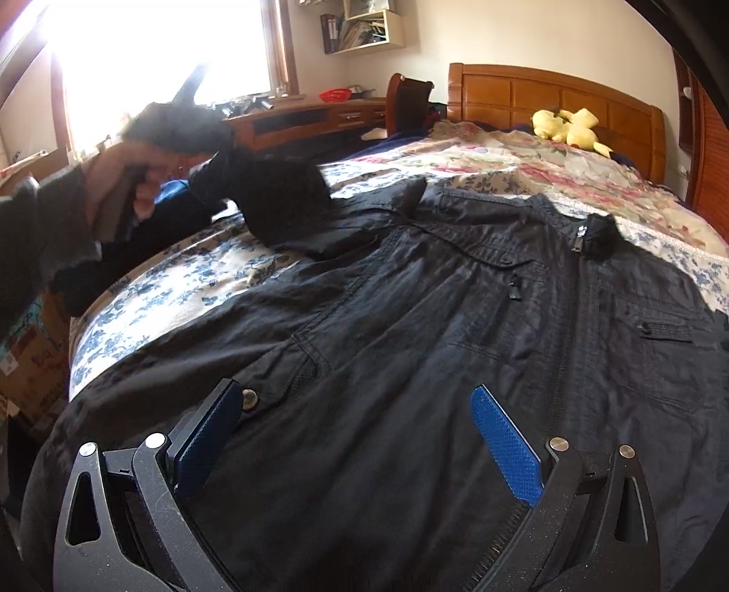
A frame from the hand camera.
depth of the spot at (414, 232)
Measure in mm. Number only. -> 302
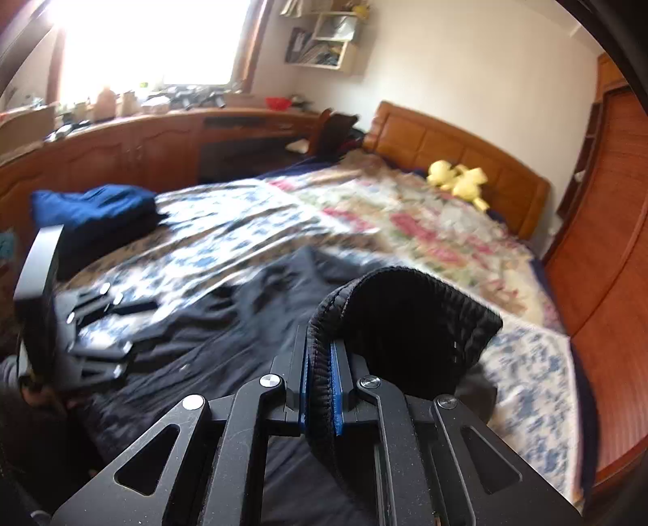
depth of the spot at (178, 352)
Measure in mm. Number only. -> 314
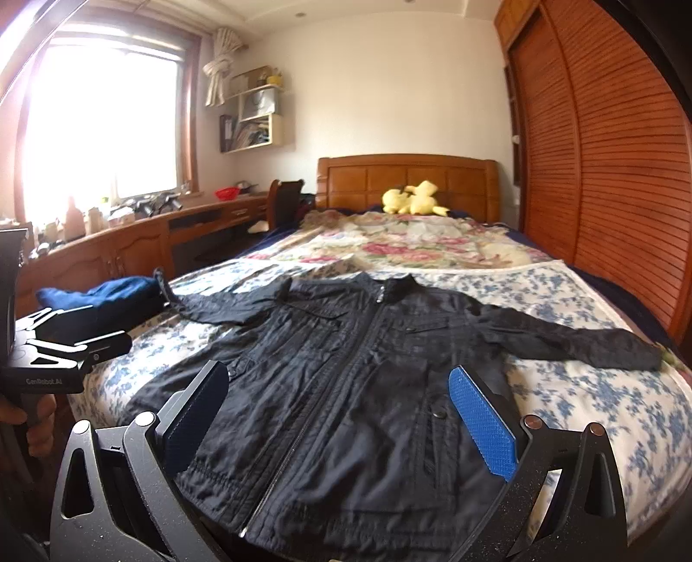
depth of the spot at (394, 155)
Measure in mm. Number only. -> 1843
